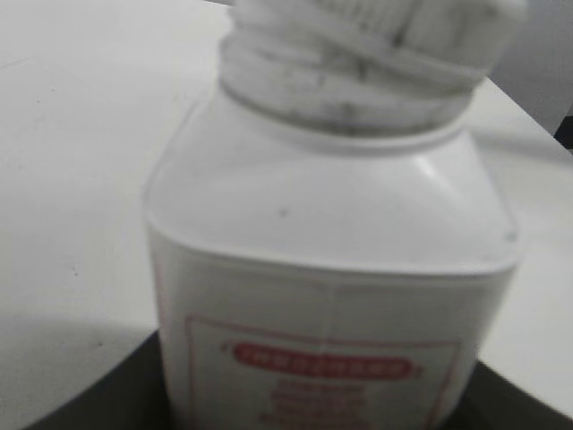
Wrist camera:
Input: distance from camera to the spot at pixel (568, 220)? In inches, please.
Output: around 9.9 inches
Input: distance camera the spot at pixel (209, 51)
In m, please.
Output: around 0.402 meters
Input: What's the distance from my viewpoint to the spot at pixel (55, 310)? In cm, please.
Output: around 14.0 centimeters
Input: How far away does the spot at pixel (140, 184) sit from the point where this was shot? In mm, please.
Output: around 207 millimeters
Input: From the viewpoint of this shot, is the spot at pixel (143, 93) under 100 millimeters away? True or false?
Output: false
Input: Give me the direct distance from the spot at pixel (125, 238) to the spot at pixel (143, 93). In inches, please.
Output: around 6.0 inches
